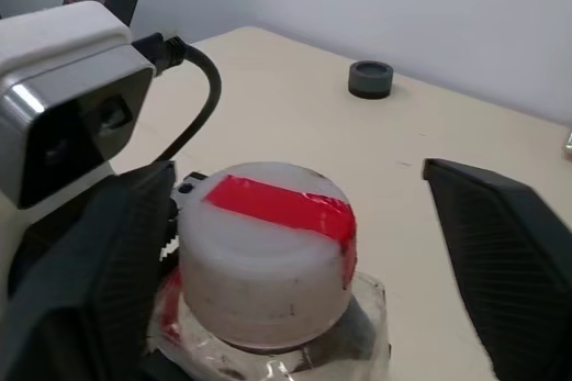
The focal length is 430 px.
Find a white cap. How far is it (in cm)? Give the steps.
Position in the image: (268, 227)
Edges: (267, 163), (267, 348)
Size in pixels = 348 − 163 = 185 px
Physical size ≈ 4.0 cm
Depth = focal length × physical size ÷ size in pixels = 430 × 4.0 ÷ 185 = 9.3 cm
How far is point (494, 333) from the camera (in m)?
0.07
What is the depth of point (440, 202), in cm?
9.8
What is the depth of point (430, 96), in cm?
60.3
